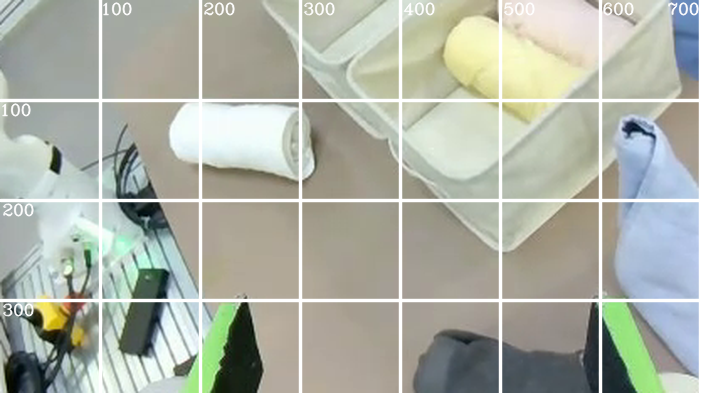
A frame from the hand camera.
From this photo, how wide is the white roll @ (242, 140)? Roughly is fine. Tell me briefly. The white roll @ (242, 140): about 81 mm.
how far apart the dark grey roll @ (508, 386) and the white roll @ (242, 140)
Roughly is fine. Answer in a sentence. My estimate is 446 mm.
